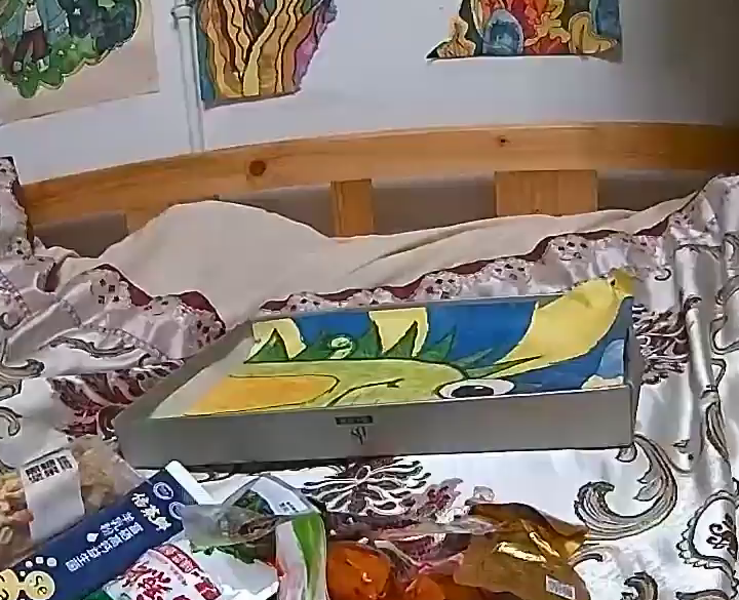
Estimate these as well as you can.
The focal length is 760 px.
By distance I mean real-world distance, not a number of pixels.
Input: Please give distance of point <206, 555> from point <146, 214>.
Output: about 655 millimetres
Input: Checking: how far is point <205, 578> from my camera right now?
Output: about 337 millimetres
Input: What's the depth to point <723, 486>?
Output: about 357 millimetres
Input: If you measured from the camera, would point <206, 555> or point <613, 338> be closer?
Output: point <206, 555>
